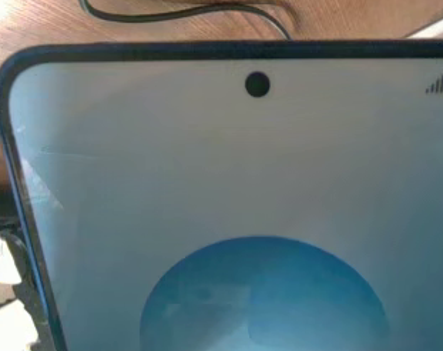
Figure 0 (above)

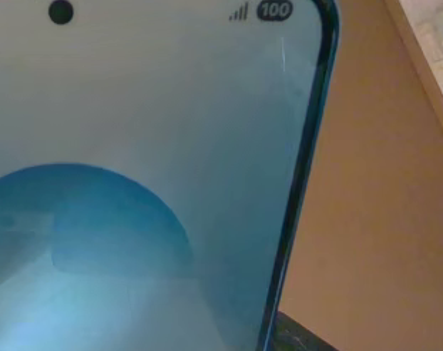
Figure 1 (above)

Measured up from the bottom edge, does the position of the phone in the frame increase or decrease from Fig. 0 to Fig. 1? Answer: Increase
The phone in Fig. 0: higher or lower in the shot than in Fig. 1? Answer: Lower
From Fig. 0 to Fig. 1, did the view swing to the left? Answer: No
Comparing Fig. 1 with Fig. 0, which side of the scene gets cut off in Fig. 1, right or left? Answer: Left
